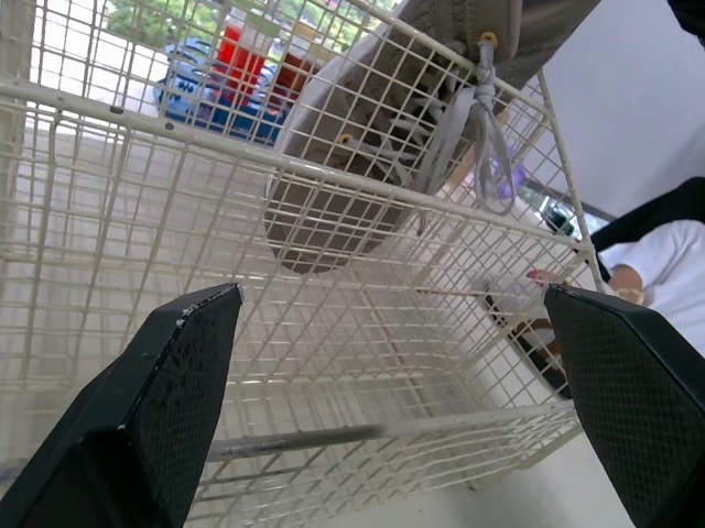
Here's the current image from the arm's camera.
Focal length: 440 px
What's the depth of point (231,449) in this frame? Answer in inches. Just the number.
4

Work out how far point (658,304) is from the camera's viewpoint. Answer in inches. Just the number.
38

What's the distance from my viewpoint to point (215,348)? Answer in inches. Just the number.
3

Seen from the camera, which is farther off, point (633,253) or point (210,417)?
point (633,253)

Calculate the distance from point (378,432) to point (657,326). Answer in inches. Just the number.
3

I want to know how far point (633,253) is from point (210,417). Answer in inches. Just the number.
48

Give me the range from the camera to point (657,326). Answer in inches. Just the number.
3

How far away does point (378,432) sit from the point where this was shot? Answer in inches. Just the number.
5

